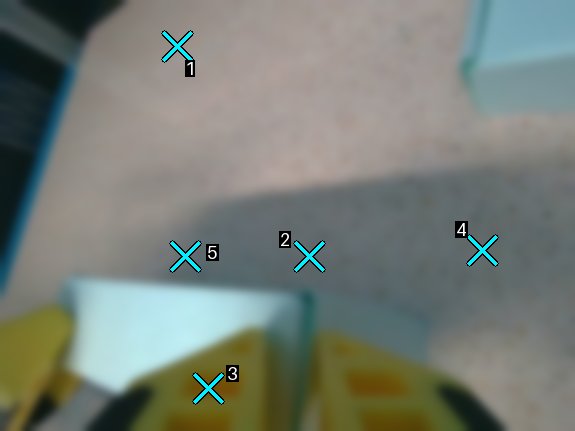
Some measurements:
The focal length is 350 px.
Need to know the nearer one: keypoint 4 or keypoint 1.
Keypoint 4

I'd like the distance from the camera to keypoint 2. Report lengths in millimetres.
~217 millimetres

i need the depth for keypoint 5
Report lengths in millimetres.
~290 millimetres

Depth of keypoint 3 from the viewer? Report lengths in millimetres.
~73 millimetres

